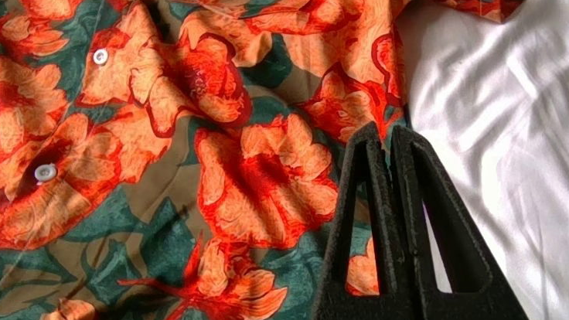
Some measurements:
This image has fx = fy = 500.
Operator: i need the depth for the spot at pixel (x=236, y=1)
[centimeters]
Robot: Approx. 42.5 centimeters
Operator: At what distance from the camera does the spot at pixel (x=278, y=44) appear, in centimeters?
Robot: Approx. 37.4 centimeters
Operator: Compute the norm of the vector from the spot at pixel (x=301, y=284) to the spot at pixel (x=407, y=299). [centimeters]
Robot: Approx. 21.4 centimeters
